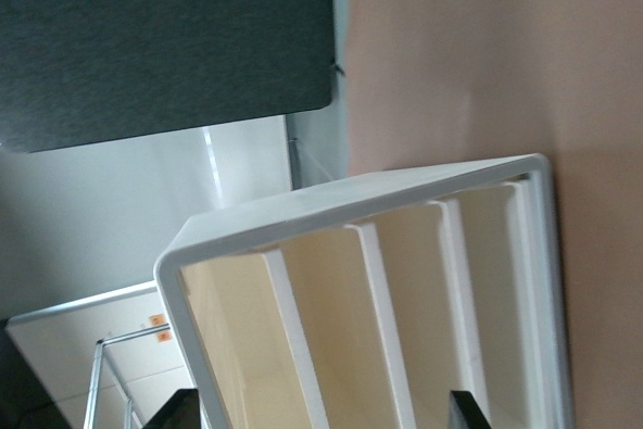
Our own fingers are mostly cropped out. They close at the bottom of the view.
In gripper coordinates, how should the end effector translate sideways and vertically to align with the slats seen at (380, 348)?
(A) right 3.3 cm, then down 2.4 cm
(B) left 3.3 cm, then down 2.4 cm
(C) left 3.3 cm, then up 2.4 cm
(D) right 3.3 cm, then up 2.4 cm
A

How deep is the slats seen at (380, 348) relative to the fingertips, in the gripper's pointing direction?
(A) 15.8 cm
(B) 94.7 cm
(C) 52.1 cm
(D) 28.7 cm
A

